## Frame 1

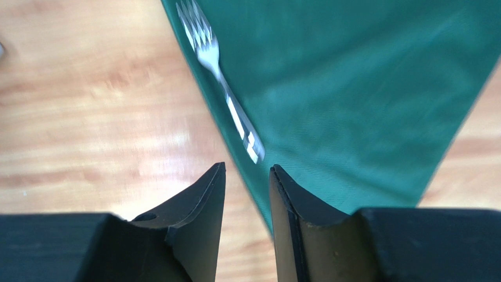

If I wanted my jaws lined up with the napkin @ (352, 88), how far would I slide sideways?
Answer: Right by 110mm.
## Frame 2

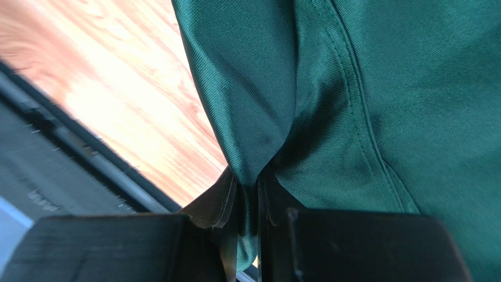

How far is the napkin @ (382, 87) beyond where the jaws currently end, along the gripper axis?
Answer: Roughly 10mm.
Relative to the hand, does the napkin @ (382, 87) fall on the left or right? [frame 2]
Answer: Right.
